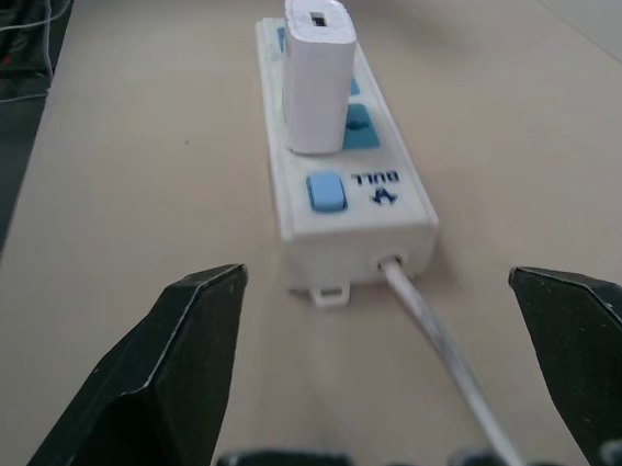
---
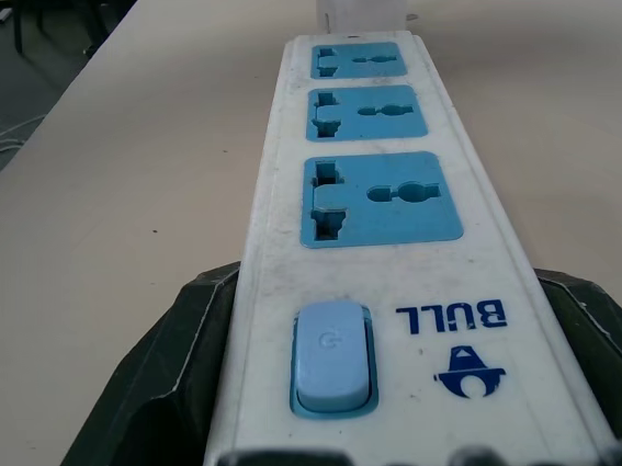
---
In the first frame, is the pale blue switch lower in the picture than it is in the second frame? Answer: no
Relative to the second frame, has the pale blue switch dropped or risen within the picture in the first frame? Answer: risen
